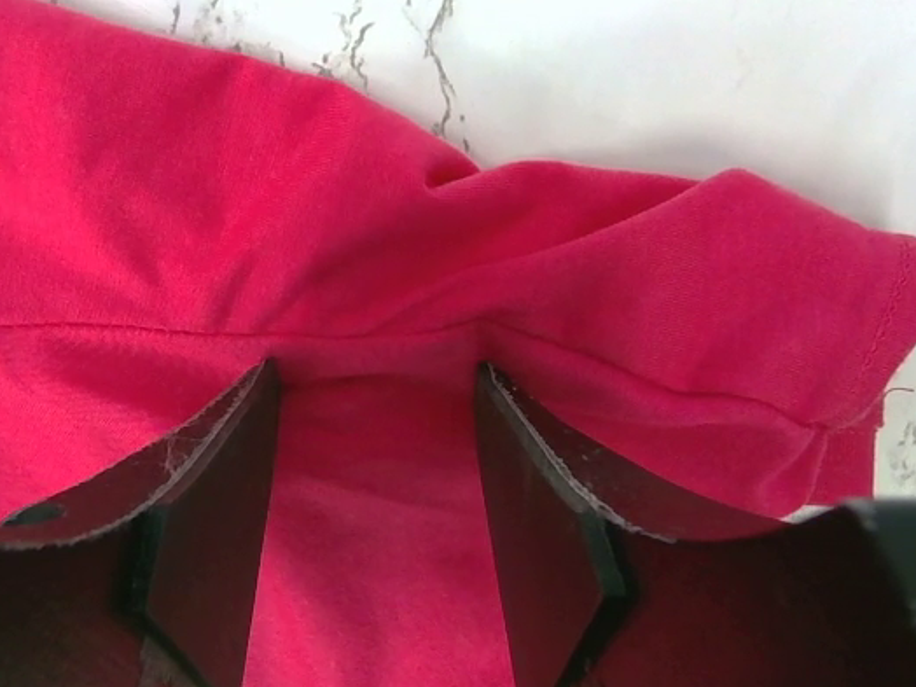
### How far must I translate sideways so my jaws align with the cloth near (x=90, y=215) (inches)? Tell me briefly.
Maybe 2.2 inches left.

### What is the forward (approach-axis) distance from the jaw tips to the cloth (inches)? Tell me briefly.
0.7 inches ahead.

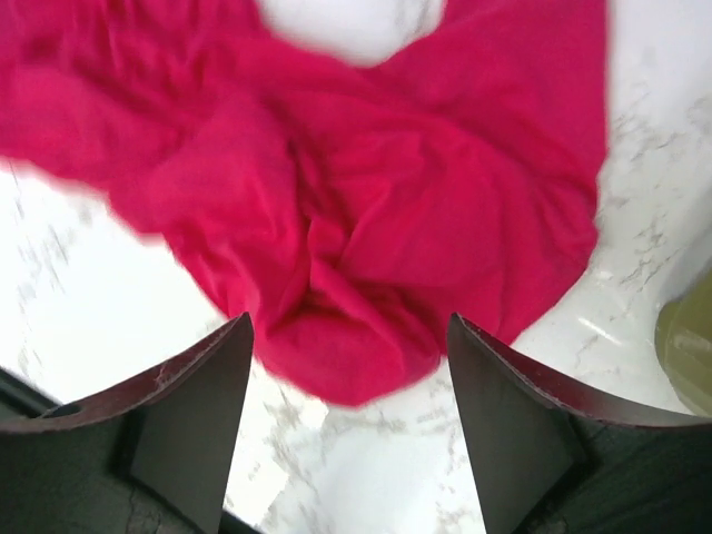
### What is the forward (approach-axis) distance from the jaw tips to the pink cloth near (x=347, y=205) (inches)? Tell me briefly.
5.9 inches ahead.

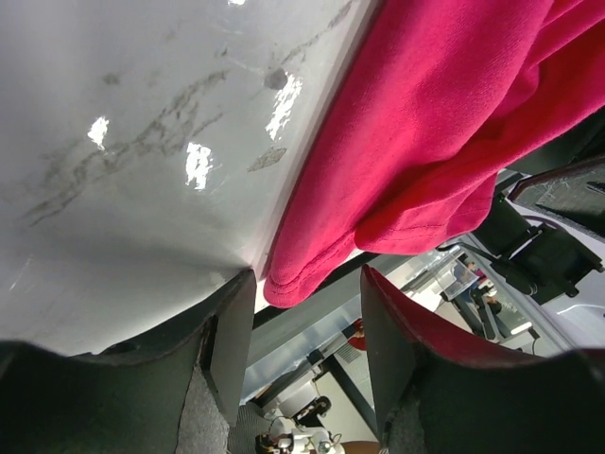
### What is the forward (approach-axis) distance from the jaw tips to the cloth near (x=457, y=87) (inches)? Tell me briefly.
0.4 inches ahead.

